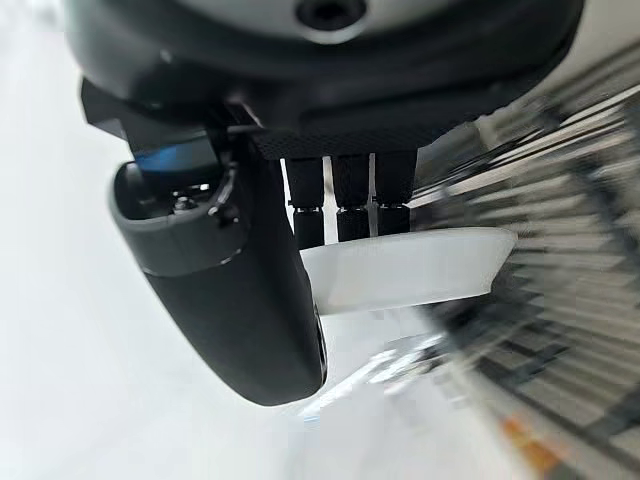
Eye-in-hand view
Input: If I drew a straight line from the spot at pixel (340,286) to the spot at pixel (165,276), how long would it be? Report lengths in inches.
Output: 3
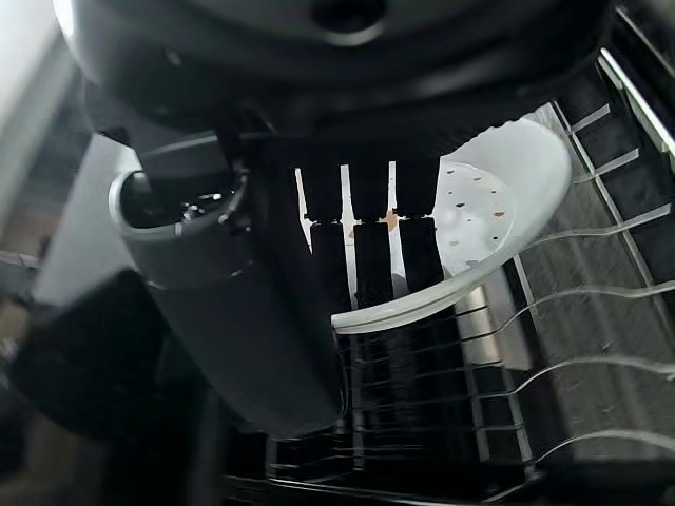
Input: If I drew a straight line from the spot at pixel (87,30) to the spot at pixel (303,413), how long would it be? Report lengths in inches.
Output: 3
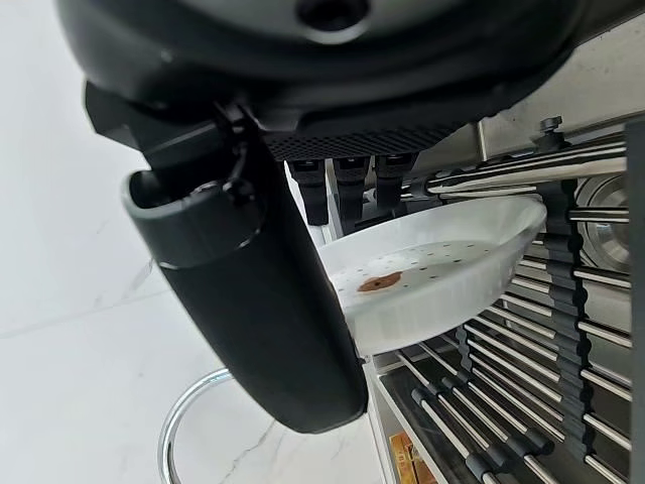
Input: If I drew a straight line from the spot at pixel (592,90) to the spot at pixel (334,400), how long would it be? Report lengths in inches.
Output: 7
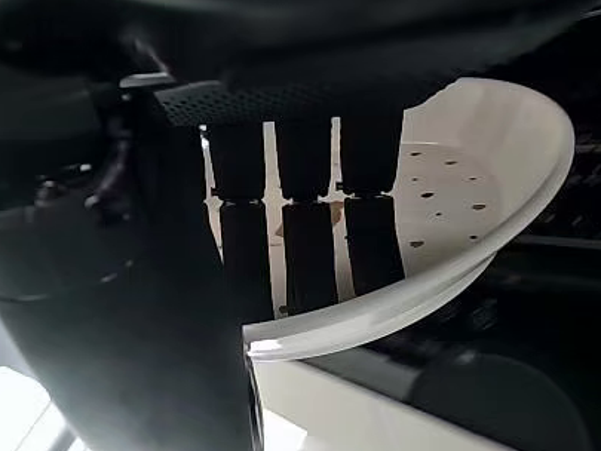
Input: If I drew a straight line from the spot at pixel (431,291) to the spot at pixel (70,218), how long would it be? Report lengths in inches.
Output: 4
